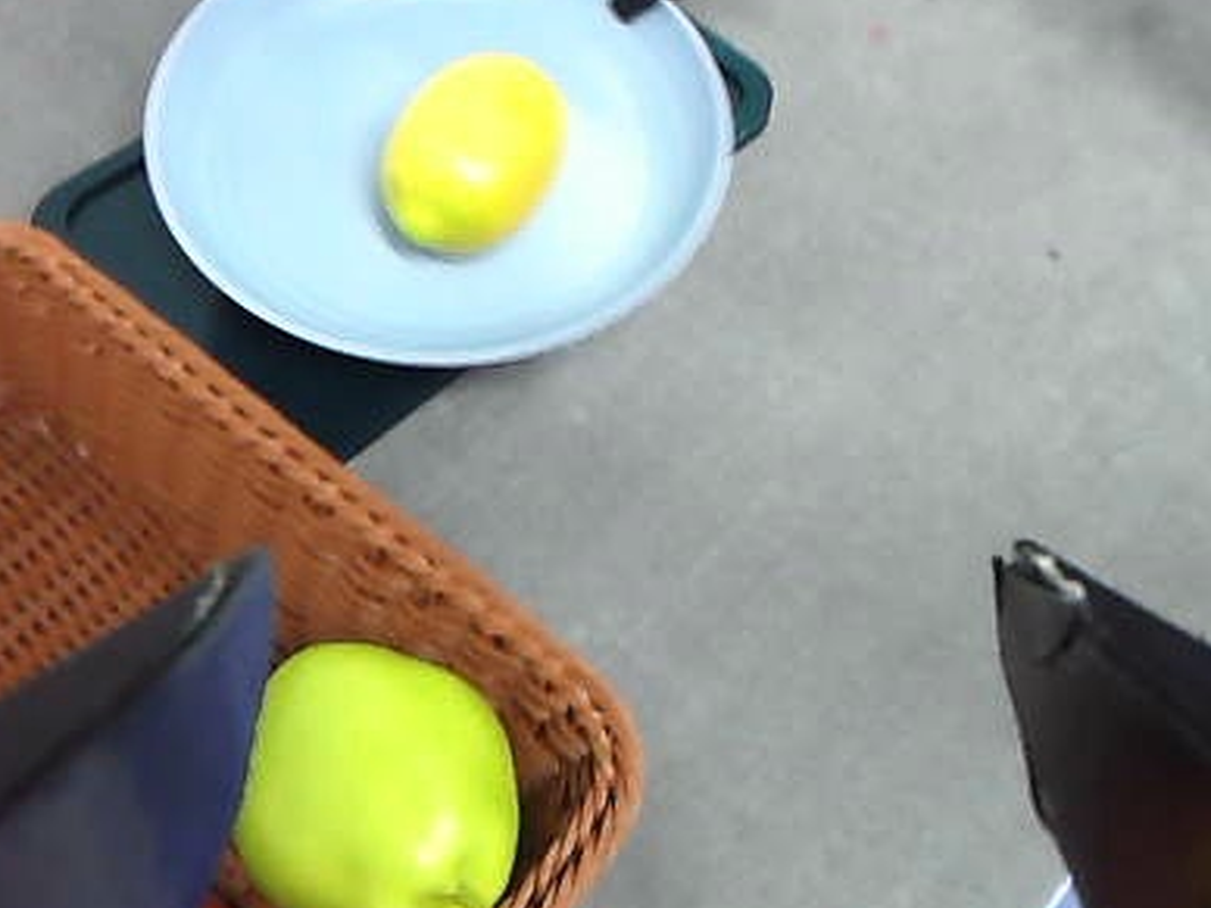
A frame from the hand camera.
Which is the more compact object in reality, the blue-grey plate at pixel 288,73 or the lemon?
The lemon

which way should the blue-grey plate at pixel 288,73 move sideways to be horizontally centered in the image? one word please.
Right

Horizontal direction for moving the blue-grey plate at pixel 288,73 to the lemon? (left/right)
Right

